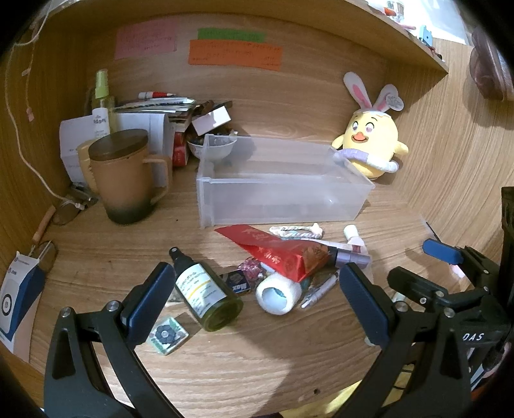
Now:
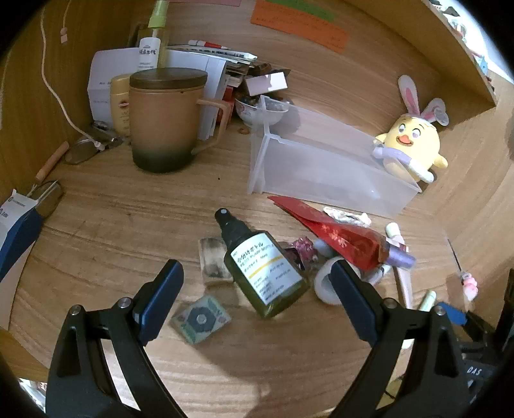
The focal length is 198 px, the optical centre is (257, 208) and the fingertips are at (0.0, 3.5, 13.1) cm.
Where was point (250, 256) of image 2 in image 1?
[187, 283]
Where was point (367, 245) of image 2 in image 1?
[293, 259]
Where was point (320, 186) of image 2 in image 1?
[268, 209]
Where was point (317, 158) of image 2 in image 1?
[258, 185]
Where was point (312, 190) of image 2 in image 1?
[260, 213]
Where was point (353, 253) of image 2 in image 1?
[285, 268]
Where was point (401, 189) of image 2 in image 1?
[354, 190]
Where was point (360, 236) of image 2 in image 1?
[287, 253]
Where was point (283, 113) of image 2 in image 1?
[232, 144]
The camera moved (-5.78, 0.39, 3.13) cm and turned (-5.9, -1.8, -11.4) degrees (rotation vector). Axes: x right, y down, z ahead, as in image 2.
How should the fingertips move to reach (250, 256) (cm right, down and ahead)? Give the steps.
Same point in image 1: (187, 283)
Lens distortion: too large to triangulate
Depth by eye ≈ 12.2 cm
Right of the camera = (x - centre x) * depth / focal length = (250 - 257) * 12.2 / 198 = -0.4 cm
Down from the camera = (y - centre y) * depth / focal length = (256 - 208) * 12.2 / 198 = 3.0 cm
From the fingertips = (right, down, depth) - fingertips = (-0.4, 3.0, 12.2) - (0.0, 3.5, 13.1) = (-0.4, -0.5, -0.9) cm
Between the fingers? yes
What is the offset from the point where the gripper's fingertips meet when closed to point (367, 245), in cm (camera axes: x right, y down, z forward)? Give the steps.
Same point in image 1: (293, 259)
Lens distortion: too large to triangulate
Depth by eye ≈ 13.6 cm
Right of the camera ≈ 8.7 cm
Down from the camera ≈ 2.9 cm
From the fingertips = (right, down, depth) - fingertips = (8.7, 2.9, 13.6) - (0.0, 3.5, 13.1) = (8.7, -0.6, 0.5) cm
Between the fingers? no
